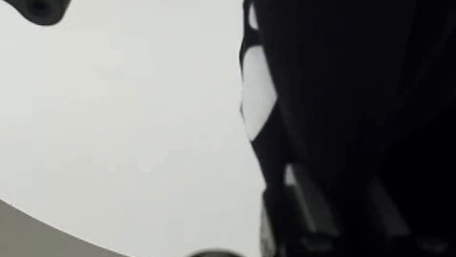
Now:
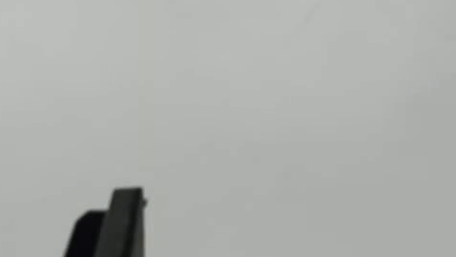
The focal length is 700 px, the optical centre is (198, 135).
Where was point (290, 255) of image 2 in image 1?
hidden
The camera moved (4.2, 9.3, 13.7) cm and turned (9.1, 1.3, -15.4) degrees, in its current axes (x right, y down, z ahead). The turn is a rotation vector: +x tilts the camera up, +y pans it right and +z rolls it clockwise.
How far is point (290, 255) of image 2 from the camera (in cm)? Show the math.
Match in image 1: hidden, so can't triangulate
Depth by eye ≈ 59.4 cm
